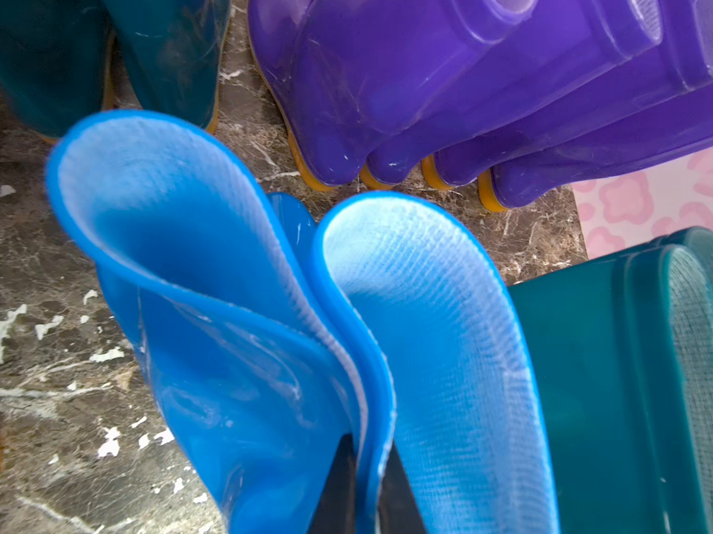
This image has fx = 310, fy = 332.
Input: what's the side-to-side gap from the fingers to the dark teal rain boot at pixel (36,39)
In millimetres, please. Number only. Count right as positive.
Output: -201
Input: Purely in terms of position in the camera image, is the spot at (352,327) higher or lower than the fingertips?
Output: higher
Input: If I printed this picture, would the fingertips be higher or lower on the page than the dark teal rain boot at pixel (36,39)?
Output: lower
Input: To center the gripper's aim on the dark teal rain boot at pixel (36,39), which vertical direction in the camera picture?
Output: up
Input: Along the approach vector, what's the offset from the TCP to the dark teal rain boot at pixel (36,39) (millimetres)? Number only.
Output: 168
